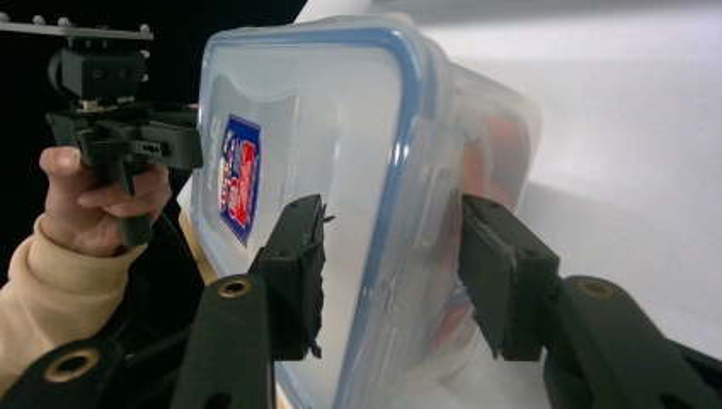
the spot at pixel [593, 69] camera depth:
17cm.
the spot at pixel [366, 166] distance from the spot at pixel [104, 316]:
37cm.
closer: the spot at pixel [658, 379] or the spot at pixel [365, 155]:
The spot at pixel [658, 379].
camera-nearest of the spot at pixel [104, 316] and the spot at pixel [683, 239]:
The spot at pixel [683, 239].
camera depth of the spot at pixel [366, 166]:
9cm.
